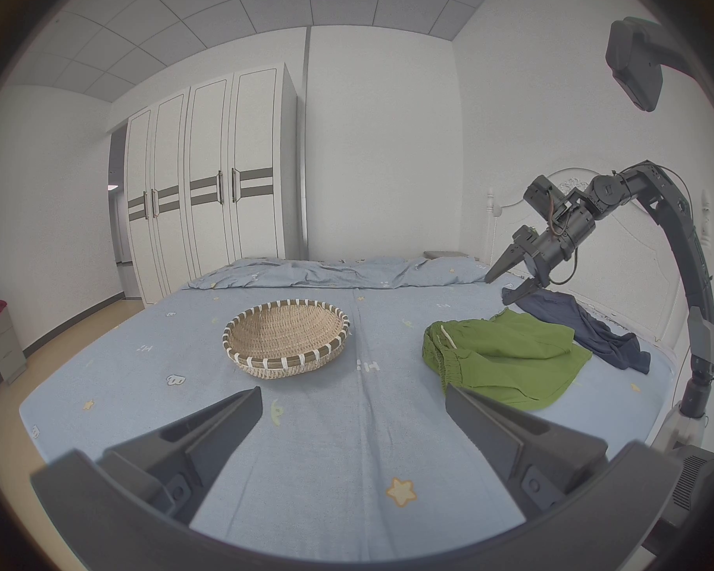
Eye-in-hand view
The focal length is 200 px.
If I drew a straight line from the spot at (409, 131) to the spot at (261, 153), how long would it be in millimetres?
=> They're about 1342 mm apart.
Which is farther away in this picture, the spot at (440, 456) or the spot at (440, 207)?
=> The farther one is the spot at (440, 207).
How far from the camera would you say the spot at (425, 272) is in millimetres?
=> I'd estimate 958 mm.
What distance separates the spot at (409, 131) from the camera in millimetres?
=> The camera is 1602 mm from the spot at (409, 131).
whats closer to the camera the spot at (476, 306) or the spot at (355, 224)
=> I'd say the spot at (476, 306).
What is the depth value of the spot at (261, 153) in millimetres?
=> 1148 mm, roughly.
Kindly provide the distance between the spot at (425, 272) and the spot at (476, 306). In millimetres, please.
=> Approximately 328 mm.
